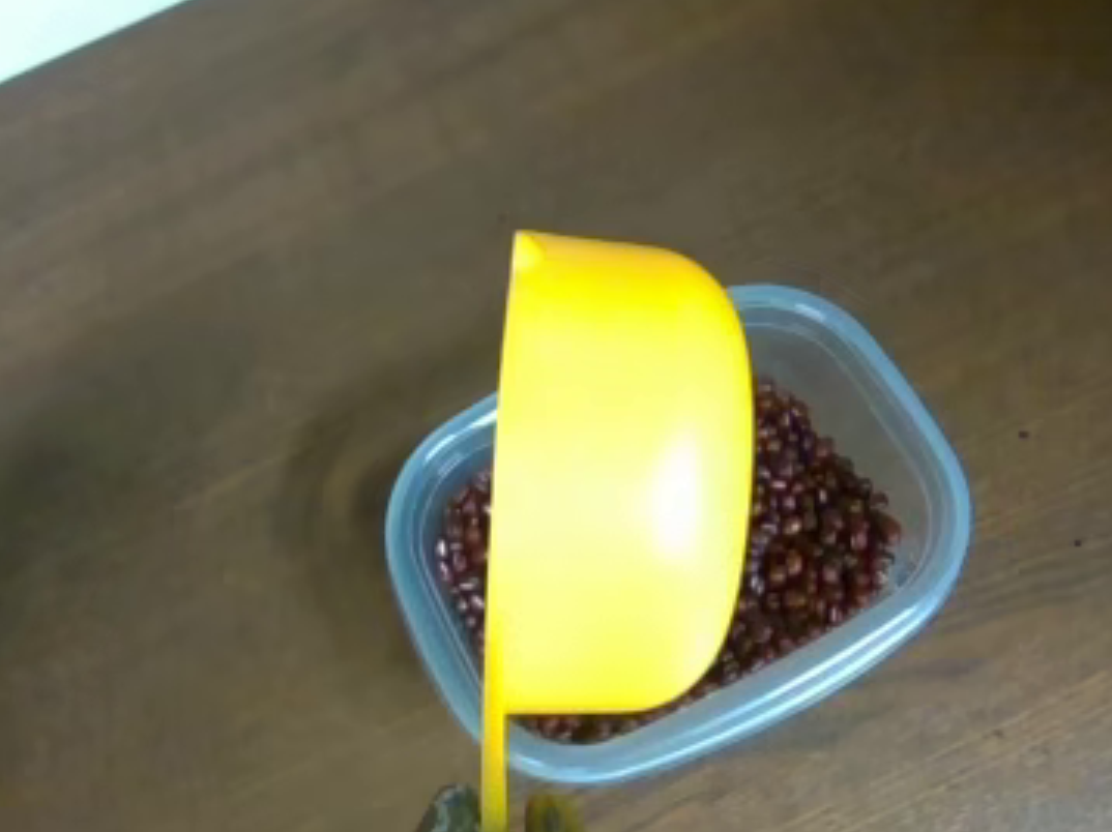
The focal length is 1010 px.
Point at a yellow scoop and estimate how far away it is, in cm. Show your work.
Position in the image: (622, 423)
Endpoints: (492, 543), (740, 558)
Apparent span = √((740 - 492)² + (558 - 543)²) = 248 px
Actual span ≈ 2.5 cm
Distance from the camera = focal length · actual span / apparent span = 1010 · 2.5 / 248 = 10.2 cm
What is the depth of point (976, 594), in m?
0.346
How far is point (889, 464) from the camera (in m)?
0.306
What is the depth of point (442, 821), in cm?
8.3
